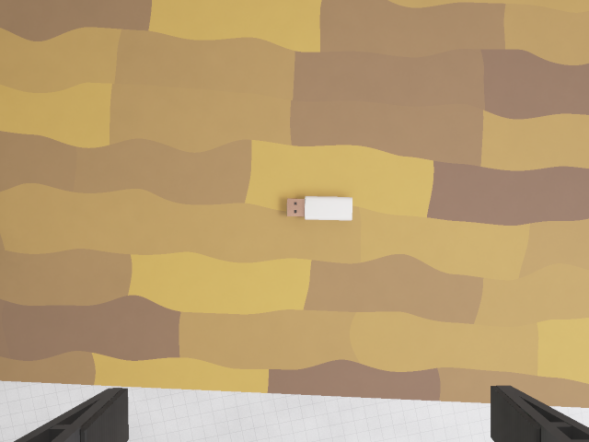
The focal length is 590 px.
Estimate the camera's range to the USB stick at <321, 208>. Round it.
39 centimetres
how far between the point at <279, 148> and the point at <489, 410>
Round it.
23 centimetres
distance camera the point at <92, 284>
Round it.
40 centimetres
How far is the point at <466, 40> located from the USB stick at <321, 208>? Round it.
15 centimetres
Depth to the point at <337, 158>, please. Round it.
40 centimetres
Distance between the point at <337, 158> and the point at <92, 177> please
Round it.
17 centimetres
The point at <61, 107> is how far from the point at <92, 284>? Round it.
12 centimetres
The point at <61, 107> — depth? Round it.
40 centimetres
